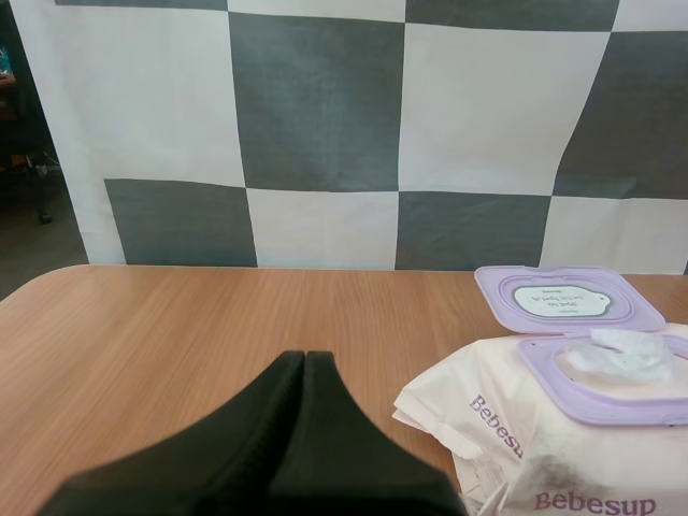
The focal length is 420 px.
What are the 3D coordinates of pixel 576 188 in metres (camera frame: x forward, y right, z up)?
(0.405, 0.219, 0.067)

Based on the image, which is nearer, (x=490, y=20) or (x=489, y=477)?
(x=489, y=477)

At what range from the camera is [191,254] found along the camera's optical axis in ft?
1.50

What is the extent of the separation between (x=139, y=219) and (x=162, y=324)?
0.450ft

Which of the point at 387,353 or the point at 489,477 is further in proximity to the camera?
the point at 387,353

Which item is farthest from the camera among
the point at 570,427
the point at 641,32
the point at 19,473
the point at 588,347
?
the point at 641,32

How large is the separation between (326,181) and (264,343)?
0.17 m

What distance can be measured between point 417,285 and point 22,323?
0.36 metres

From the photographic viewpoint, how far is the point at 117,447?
255mm

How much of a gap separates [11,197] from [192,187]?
2791 mm

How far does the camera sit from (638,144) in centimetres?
36.8

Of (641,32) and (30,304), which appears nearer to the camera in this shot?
(641,32)

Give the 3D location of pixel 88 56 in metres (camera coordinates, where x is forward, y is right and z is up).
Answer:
(0.362, -0.230, 0.176)

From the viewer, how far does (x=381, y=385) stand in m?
0.30

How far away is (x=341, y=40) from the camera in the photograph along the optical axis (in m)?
0.35

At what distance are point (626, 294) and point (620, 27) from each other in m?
0.20

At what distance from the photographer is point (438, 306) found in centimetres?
38.7

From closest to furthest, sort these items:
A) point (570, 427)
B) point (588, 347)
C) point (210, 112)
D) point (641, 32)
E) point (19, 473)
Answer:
point (570, 427)
point (588, 347)
point (19, 473)
point (641, 32)
point (210, 112)

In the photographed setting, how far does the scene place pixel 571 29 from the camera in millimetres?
313

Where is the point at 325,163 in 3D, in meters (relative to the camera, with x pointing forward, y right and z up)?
(0.402, -0.025, 0.090)

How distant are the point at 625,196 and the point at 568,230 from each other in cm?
6.0

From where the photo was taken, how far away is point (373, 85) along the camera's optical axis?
369 millimetres

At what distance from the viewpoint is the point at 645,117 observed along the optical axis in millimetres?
349
